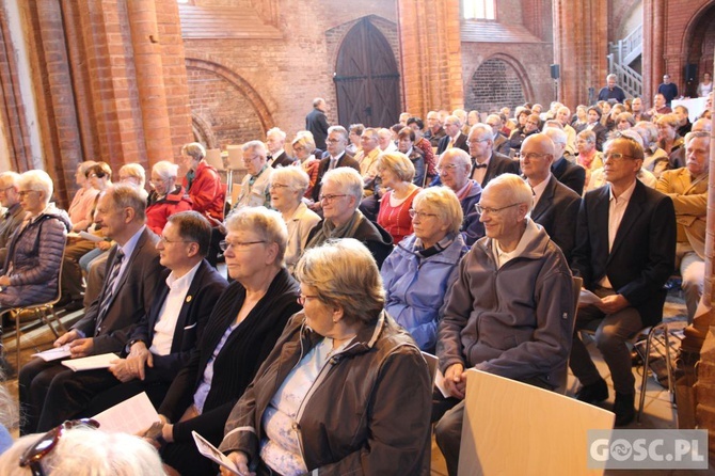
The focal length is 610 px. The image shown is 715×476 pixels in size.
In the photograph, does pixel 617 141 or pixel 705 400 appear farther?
pixel 617 141

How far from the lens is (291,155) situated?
554 inches

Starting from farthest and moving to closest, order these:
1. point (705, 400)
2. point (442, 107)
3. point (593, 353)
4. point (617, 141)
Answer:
point (442, 107), point (593, 353), point (617, 141), point (705, 400)

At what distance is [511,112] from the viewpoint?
70.2ft

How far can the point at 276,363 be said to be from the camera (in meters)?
2.30

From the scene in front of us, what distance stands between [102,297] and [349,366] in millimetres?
2283

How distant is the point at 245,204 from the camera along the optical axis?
6.21 metres

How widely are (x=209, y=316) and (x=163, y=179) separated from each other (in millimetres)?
3213

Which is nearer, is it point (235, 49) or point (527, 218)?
point (527, 218)

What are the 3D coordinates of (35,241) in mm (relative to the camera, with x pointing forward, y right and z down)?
(4984, -2635, 31)

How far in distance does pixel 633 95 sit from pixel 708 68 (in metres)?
2.42

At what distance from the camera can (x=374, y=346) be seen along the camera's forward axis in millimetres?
2049

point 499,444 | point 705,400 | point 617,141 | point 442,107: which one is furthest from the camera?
point 442,107

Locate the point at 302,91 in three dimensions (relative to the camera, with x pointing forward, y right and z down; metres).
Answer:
(15.49, -1.40, -3.73)

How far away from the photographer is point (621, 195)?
361cm

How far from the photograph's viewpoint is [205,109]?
13938 millimetres

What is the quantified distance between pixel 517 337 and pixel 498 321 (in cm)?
11

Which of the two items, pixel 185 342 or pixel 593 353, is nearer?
pixel 185 342

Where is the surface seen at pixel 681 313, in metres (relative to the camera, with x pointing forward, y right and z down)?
(4.97, 2.64, 0.61)

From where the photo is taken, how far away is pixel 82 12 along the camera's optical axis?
762 centimetres

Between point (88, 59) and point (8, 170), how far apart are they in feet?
5.94

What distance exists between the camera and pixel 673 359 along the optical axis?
3703mm

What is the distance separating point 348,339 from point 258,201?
4.04 m
